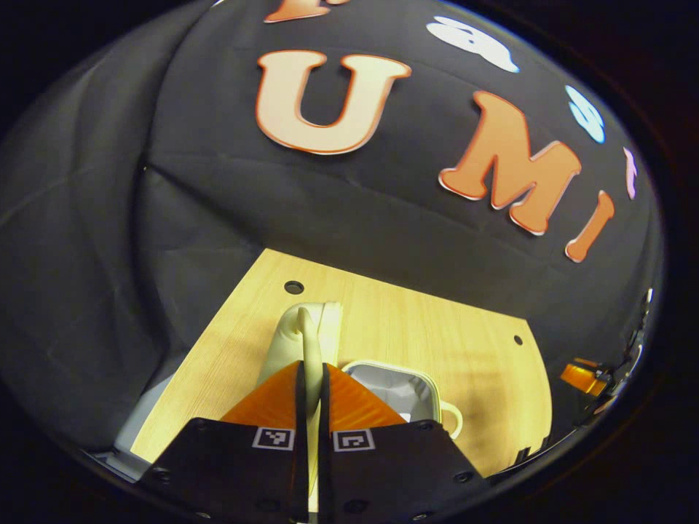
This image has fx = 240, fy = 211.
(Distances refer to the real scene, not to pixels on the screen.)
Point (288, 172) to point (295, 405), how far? approximately 593 mm
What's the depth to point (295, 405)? approximately 86 mm
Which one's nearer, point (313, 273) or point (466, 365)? point (466, 365)
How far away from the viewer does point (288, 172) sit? approximately 553 mm
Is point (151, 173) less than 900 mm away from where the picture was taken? yes
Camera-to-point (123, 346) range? approximately 530 mm
